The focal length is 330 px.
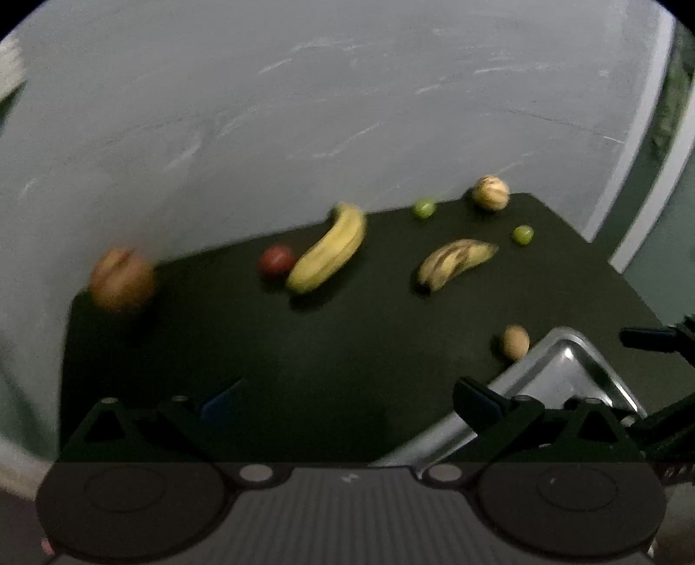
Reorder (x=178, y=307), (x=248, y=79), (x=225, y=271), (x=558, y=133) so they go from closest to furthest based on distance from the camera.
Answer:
(x=248, y=79) < (x=178, y=307) < (x=225, y=271) < (x=558, y=133)

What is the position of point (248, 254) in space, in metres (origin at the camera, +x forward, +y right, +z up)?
(0.323, -0.108, 0.045)

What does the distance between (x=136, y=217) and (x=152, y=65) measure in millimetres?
151

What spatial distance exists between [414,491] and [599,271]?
469 millimetres

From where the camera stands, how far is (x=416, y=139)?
34.3 centimetres

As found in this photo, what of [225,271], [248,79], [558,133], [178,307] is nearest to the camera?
[248,79]

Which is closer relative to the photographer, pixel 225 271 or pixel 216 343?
pixel 216 343

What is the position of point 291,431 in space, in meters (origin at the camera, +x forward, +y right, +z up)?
(0.207, -0.042, -0.092)

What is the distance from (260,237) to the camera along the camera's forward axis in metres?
0.345

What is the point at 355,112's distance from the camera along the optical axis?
291 millimetres

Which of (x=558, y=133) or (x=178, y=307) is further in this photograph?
(x=558, y=133)

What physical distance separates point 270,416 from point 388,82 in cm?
32.7

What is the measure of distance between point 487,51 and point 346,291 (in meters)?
0.336

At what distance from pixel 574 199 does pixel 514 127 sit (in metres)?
0.367

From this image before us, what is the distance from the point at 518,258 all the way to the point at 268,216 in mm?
299

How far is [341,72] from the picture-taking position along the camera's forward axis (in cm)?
25.2

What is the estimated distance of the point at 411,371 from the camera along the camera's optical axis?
246 mm

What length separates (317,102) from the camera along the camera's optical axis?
0.880 feet

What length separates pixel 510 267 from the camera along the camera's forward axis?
0.343 meters

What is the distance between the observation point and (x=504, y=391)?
0.728ft

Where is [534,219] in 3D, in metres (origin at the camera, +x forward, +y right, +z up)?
(0.429, 0.281, 0.122)

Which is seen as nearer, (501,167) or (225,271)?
(225,271)

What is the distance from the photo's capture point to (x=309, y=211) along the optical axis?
355 millimetres
